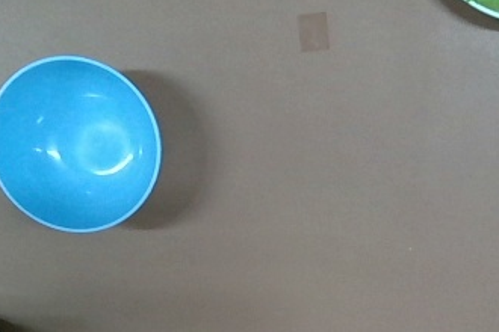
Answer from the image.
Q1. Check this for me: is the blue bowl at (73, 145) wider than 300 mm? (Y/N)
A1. N

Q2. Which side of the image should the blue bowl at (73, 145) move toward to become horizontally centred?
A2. right

